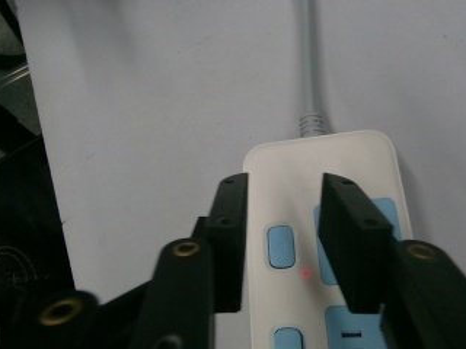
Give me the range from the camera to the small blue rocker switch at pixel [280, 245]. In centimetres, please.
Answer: Roughly 13.7 centimetres from the viewpoint.
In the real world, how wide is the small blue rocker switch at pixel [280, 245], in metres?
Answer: About 0.010 metres across.
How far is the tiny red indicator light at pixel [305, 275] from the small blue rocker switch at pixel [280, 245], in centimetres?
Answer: I get 1.6 centimetres.
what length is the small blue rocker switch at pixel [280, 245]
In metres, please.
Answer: 0.018 metres or so.
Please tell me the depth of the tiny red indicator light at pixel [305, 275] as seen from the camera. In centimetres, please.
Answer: Roughly 13.2 centimetres.
